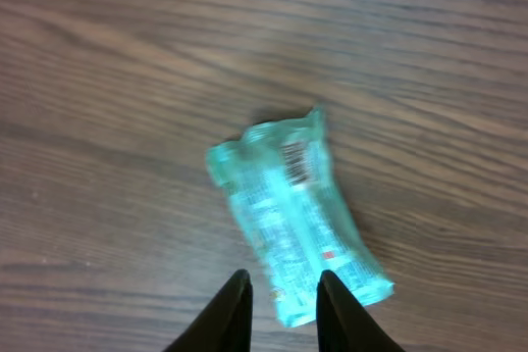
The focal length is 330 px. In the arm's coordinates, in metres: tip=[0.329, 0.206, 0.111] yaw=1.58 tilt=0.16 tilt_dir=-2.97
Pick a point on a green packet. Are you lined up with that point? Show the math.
Green packet: at (270, 167)
Spot straight below the gripper: (287, 186)
Offset right in the image ≈ -0.009 m
Offset up in the image ≈ 0.009 m
Image right, in the arm's axes = (cos(yaw), sin(yaw)) = (cos(1.58), sin(1.58)) = (-0.009, 1.000)
Image up, in the arm's axes = (-sin(yaw), cos(yaw)) = (-1.000, -0.009)
Move = offset right · image right + offset up · image up = -0.009 · (-0.009, 1.000) + 0.009 · (-1.000, -0.009) = (-0.009, -0.009) m
Target = tip + move = (0.329, 0.206) + (-0.009, -0.009) = (0.320, 0.197) m
Distance to move = √((-0.009)² + (-0.009)²) = 0.013 m
Lined up (within 0.02 m)? 0.013 < 0.02, so yes
